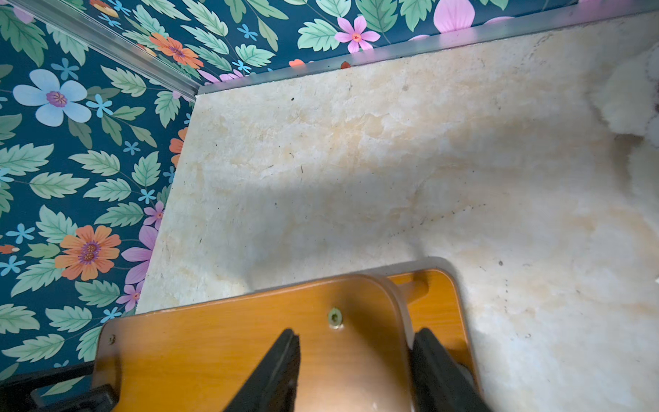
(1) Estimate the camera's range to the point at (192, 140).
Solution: Somewhere near 546 mm.
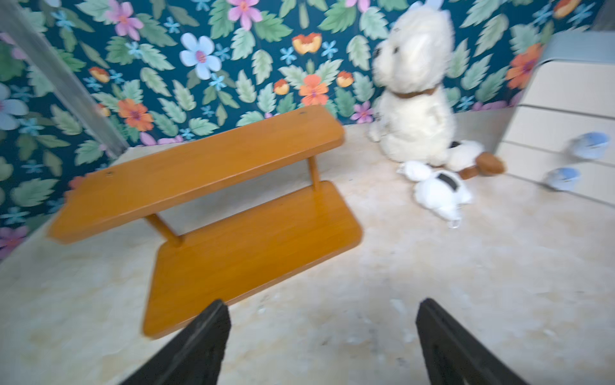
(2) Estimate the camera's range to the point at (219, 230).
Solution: Somewhere near 347 mm.
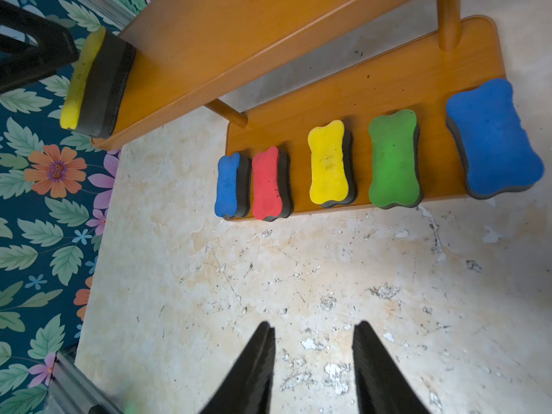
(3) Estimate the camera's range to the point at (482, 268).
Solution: Somewhere near 144 mm.
